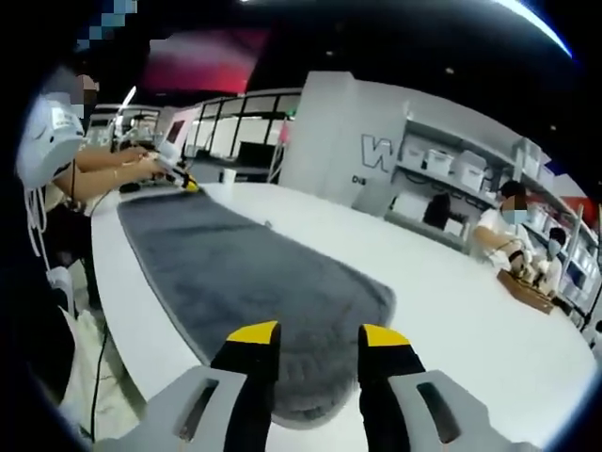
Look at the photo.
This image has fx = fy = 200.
[INFO] proximity winner the dark grey towel at pixel (254,283) vs the surface at (291,270): the dark grey towel at pixel (254,283)
[INFO] camera range to the surface at (397,117): 2.30 meters
[INFO] the surface at (355,189) z distance from camera: 2.81 meters
[INFO] the surface at (450,208) observed depth: 2.02 meters
[INFO] 3D dist the surface at (469,299) to the dark grey towel at pixel (254,283): 0.53 meters
[INFO] camera-to-surface at (338,117) distance: 2.59 meters
[INFO] distance the surface at (291,270) to the surface at (355,189): 2.65 meters
